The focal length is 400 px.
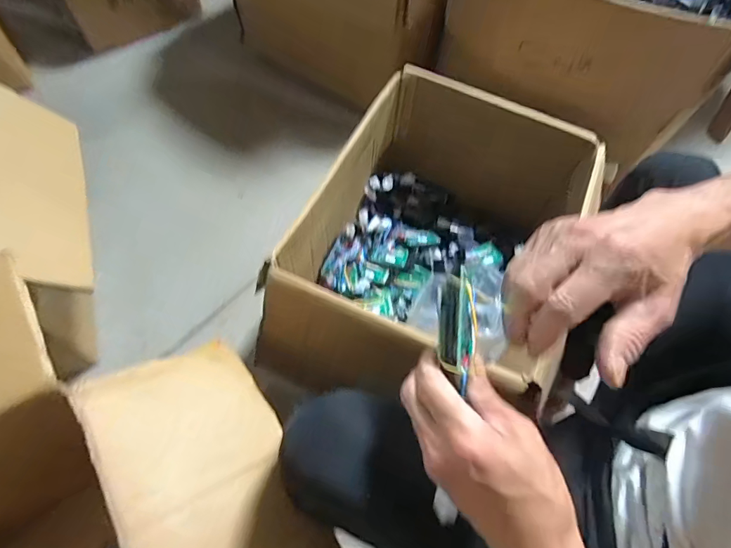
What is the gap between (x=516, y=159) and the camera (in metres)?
0.931

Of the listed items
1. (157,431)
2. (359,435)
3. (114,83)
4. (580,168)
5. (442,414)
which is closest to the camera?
(442,414)

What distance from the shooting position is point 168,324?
1050mm

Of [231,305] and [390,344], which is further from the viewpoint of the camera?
[231,305]

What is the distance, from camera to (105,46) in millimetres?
1353

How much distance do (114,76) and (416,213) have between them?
1.119m

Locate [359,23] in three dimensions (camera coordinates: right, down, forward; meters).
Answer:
(-0.016, -0.684, 1.102)

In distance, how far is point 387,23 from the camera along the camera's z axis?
1.078 m

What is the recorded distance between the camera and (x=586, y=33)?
2.550 ft

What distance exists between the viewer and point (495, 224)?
1115mm

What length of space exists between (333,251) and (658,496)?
25.94 inches

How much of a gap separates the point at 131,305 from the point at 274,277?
0.636 meters

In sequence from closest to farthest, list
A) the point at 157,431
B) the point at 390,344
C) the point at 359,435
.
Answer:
the point at 359,435, the point at 157,431, the point at 390,344

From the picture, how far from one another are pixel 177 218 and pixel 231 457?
84.7 centimetres

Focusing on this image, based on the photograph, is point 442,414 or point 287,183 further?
point 287,183

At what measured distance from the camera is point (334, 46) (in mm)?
1205

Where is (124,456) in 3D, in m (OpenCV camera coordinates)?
(-0.271, 0.206, 0.455)

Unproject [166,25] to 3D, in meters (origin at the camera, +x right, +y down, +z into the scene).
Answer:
(-0.667, -0.834, 1.354)

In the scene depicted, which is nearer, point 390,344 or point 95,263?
point 390,344

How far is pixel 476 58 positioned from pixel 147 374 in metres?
1.099

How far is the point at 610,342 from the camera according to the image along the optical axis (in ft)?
0.847

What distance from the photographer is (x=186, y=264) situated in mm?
1148

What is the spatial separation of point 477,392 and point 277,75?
131.1cm
